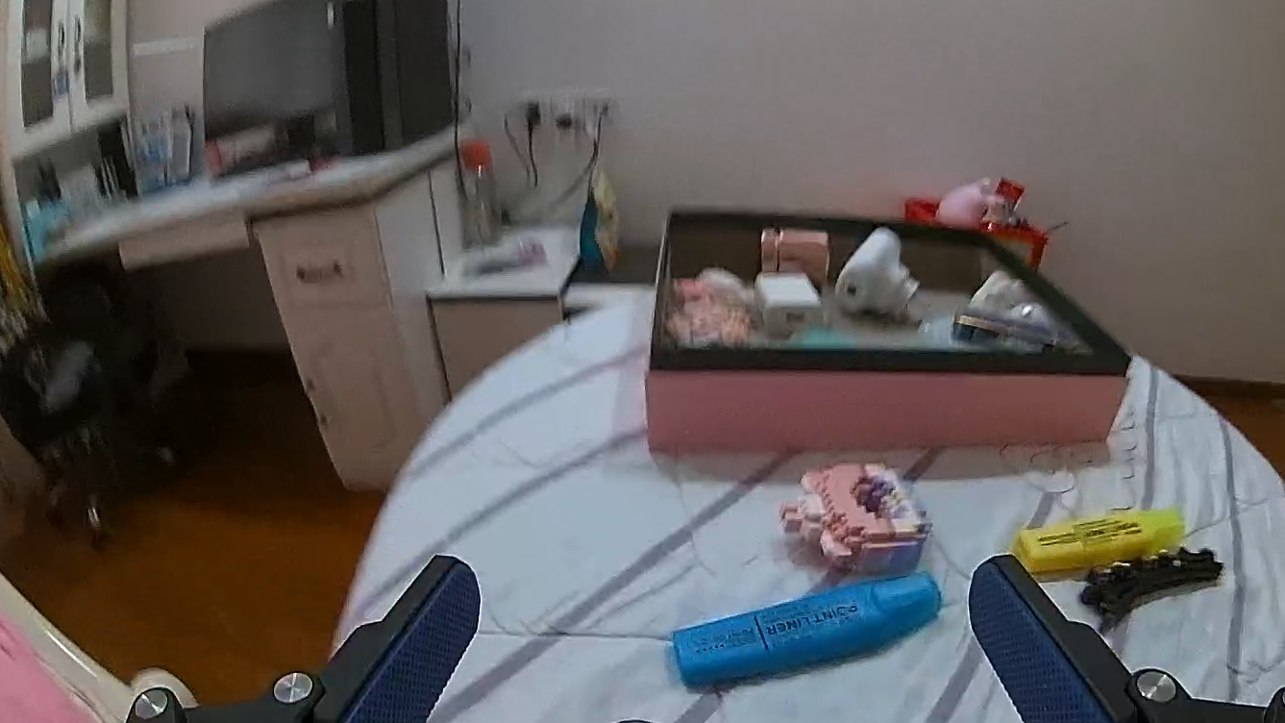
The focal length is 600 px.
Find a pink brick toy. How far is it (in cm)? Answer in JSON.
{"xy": [857, 520], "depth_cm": 22.8}
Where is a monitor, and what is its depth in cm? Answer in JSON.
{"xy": [272, 73], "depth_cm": 101.0}
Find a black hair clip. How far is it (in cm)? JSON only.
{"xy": [1156, 575], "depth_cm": 21.0}
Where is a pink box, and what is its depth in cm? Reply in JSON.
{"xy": [877, 410], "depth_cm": 29.2}
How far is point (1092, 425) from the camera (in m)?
0.30
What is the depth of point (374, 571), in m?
0.21
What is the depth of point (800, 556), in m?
0.24
